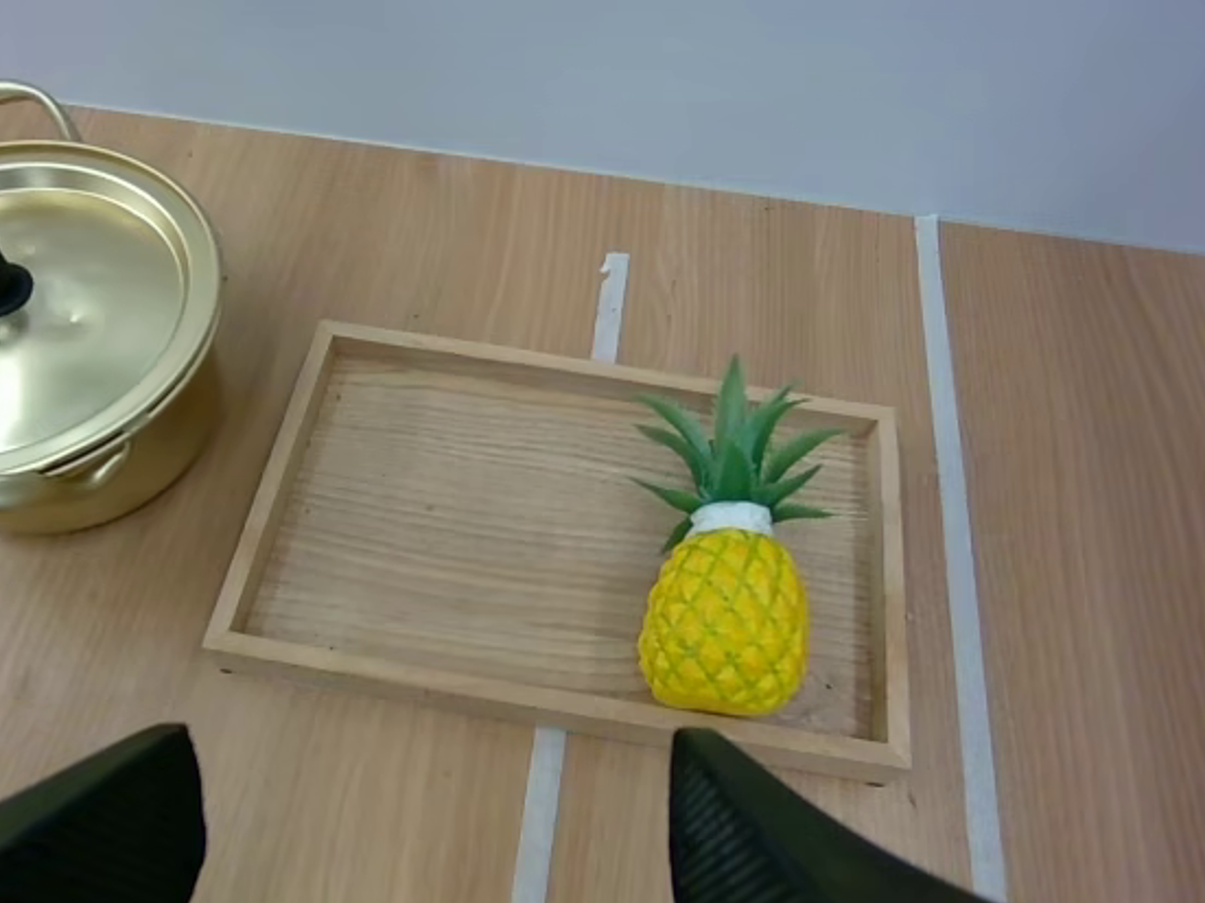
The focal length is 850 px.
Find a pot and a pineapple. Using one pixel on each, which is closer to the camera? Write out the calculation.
Pot: pixel (22, 289), depth ≈ 31.4 cm
Pineapple: pixel (722, 646), depth ≈ 27.6 cm
Depths: 27.6 < 31.4
Closer: pineapple
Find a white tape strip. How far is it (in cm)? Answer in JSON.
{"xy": [974, 720], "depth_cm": 33.1}
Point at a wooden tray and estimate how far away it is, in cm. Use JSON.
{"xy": [449, 545], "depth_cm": 35.0}
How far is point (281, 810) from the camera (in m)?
0.308
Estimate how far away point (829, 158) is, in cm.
43.7
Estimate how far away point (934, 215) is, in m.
0.456
